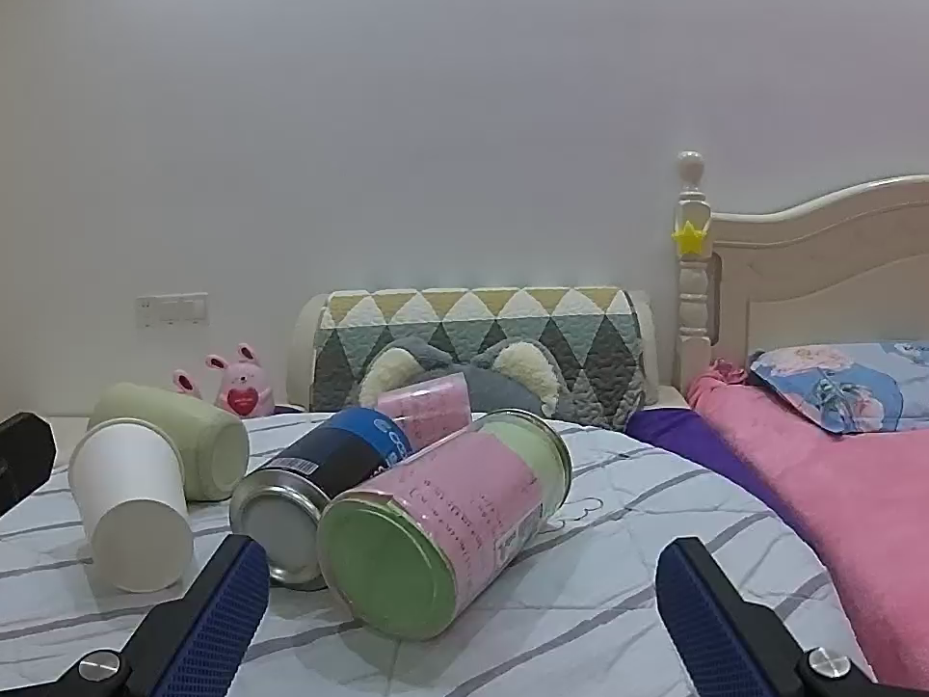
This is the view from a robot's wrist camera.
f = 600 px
Knock the white paper cup seen at (x=124, y=467) into the green-lidded jar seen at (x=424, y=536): which way does the green-lidded jar go on camera, right or left?
Answer:
right
When pixel columns are numbered from the right, which object has the smaller column index, the small pink cup seen at (x=430, y=410) or the white paper cup seen at (x=124, y=467)?
Answer:
the small pink cup
With equal real widths, which would appear narrower in the image: the green-lidded jar or the small pink cup seen at (x=430, y=410)?
Answer:
the small pink cup
